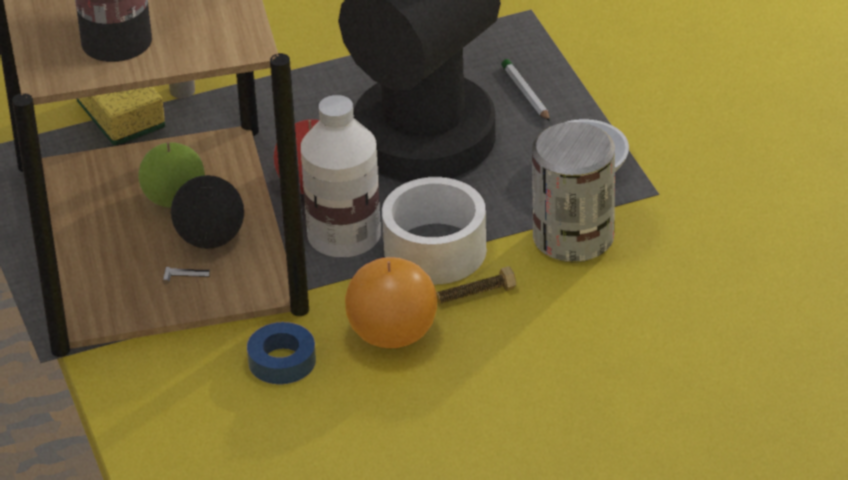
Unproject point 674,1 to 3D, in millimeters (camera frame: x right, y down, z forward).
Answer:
(252, -239, 3012)

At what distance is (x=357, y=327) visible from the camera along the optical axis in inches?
102.66

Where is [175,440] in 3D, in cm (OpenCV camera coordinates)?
(-21.2, 17.1, 255.7)

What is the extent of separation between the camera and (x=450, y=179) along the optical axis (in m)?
2.733

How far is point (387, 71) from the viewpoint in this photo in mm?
2743

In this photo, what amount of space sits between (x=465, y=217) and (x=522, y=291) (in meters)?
0.099

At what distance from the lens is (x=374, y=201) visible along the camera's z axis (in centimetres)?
271.1

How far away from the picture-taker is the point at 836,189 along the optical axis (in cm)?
278.1

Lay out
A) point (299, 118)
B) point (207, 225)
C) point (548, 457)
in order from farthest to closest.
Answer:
point (299, 118)
point (207, 225)
point (548, 457)

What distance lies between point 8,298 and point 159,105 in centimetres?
88.9

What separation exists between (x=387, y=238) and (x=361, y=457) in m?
0.247

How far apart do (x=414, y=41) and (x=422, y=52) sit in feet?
0.040

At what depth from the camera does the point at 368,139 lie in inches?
105.47

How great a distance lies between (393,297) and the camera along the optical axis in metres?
2.587

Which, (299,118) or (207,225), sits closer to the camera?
(207,225)

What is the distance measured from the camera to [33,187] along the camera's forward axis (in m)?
2.514
